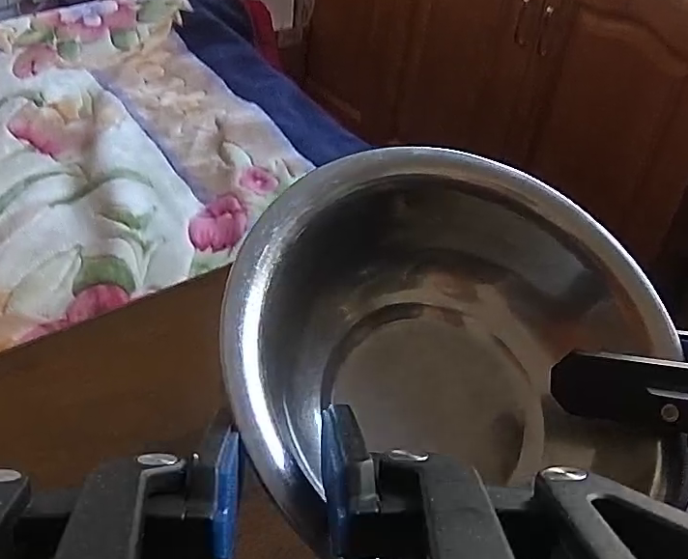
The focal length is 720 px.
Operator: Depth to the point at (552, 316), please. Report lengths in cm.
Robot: 20.8 centimeters
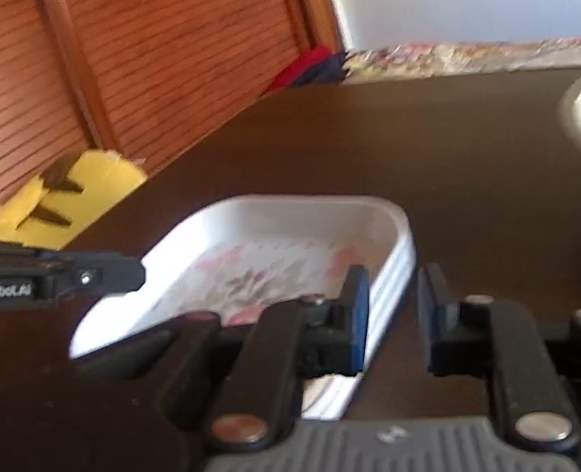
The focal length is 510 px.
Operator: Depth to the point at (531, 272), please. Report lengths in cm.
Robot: 22.8 centimeters
